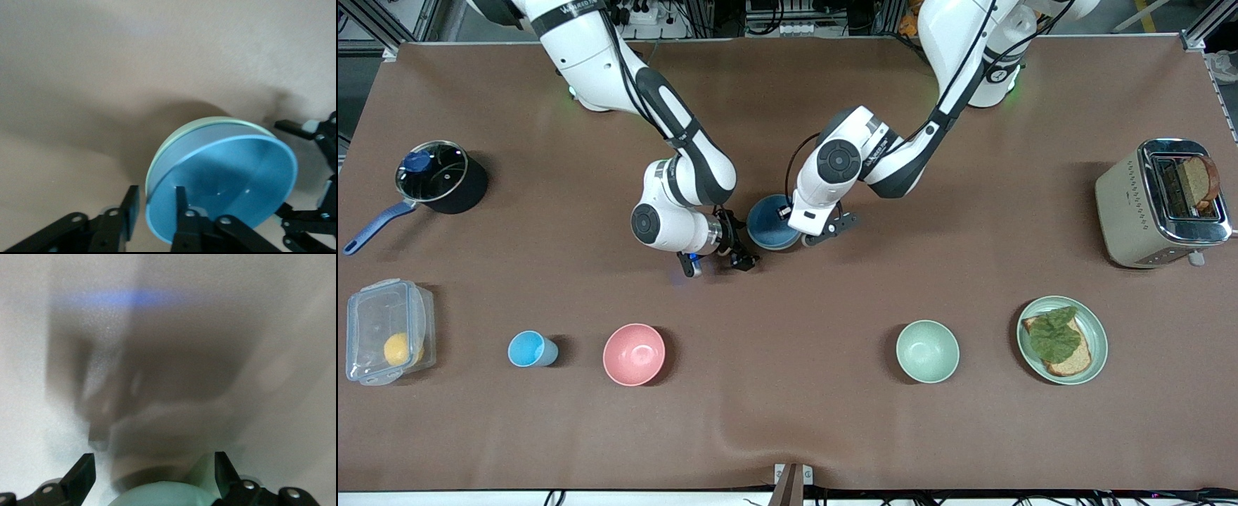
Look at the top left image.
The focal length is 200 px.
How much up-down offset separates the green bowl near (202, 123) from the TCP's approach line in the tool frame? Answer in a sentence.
In the wrist camera image, the vertical offset of the green bowl near (202, 123) from the gripper's pointing line is 66 millimetres up.
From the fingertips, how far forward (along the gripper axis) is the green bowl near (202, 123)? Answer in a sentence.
Counting only the direction the gripper points, the green bowl near (202, 123) is ahead of the jaw tips by 9 millimetres.
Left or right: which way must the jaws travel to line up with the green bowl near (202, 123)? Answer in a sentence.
The green bowl near (202, 123) is positioned to the gripper's right.
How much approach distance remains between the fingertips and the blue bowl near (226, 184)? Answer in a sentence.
Counting only the direction the gripper points, the blue bowl near (226, 184) is ahead of the jaw tips by 72 millimetres.
